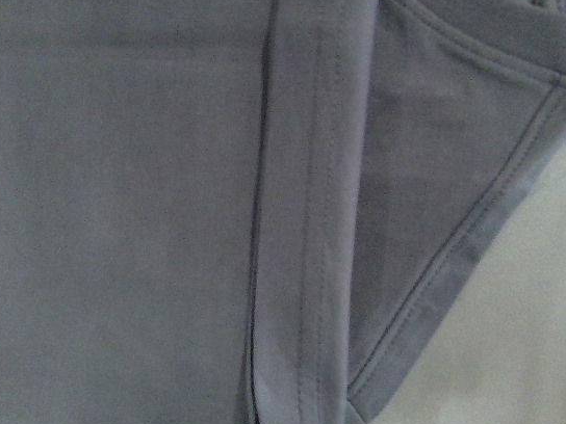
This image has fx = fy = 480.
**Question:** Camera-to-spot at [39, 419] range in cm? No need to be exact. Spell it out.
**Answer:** Seventeen centimetres.

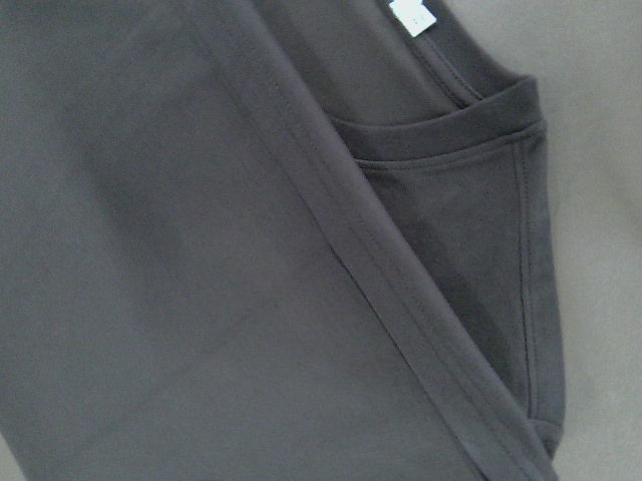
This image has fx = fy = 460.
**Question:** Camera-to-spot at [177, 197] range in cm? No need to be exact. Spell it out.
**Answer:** Twenty-six centimetres.

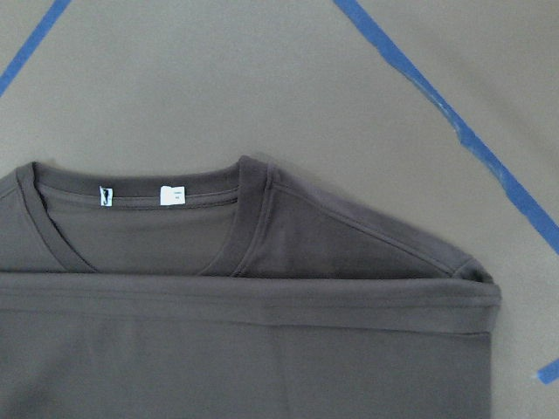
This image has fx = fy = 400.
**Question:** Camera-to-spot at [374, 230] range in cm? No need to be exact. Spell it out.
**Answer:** Twenty-six centimetres.

